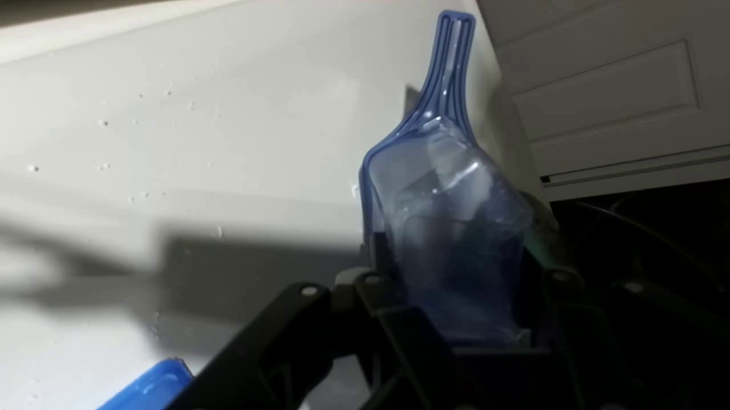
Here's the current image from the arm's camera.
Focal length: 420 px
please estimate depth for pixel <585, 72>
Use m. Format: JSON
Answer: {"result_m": 1.418}
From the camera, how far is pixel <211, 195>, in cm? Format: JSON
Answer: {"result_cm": 15.6}
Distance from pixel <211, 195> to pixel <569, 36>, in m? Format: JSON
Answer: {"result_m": 1.522}
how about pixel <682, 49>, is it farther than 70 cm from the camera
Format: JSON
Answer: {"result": true}
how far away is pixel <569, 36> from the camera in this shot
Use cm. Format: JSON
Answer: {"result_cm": 137.5}
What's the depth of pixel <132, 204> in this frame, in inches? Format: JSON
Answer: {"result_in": 5.4}
